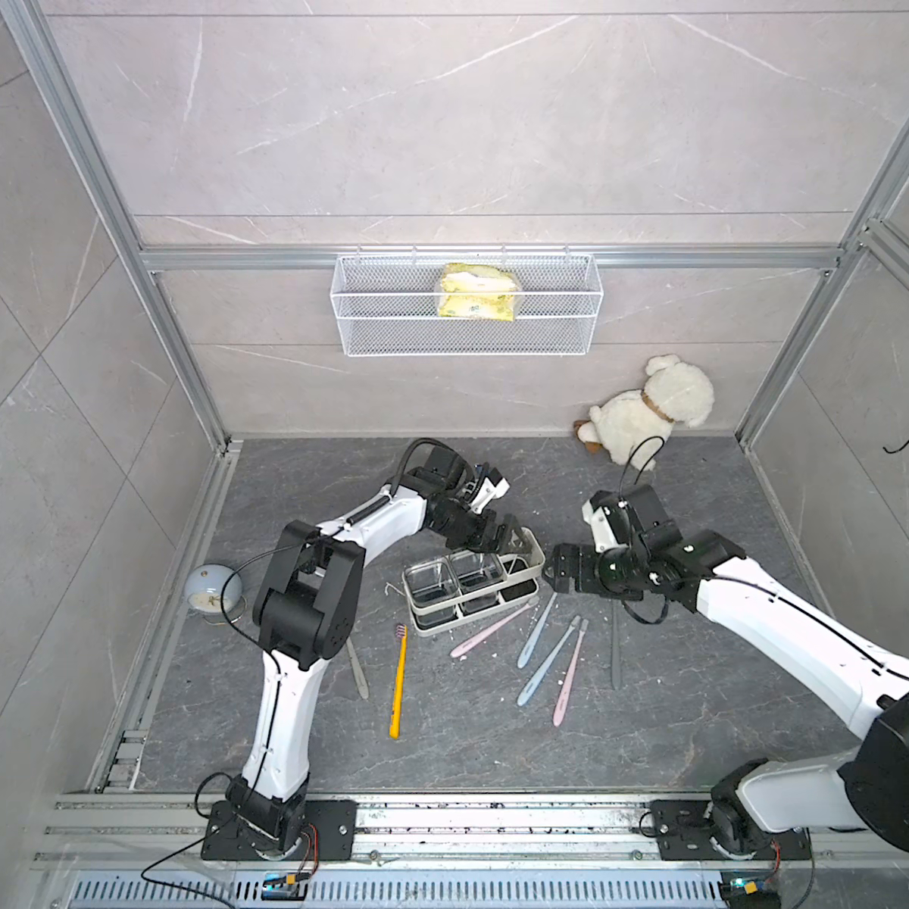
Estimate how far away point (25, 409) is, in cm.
72.2
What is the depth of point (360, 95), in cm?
76.3
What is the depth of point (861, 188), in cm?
86.8
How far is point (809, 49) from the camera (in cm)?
73.5
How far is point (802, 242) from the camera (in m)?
0.934
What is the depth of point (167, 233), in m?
0.922
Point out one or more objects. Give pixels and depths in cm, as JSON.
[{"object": "pink toothbrush", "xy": [564, 686], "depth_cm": 87.6}, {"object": "aluminium base rail", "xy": [101, 852], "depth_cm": 74.2}, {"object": "yellow packet in basket", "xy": [473, 291], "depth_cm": 89.1}, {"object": "yellow toothbrush pink bristles", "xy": [395, 730], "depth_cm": 83.2}, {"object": "grey-green toothbrush", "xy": [357, 667], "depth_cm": 89.4}]
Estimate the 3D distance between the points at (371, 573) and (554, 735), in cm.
41.4
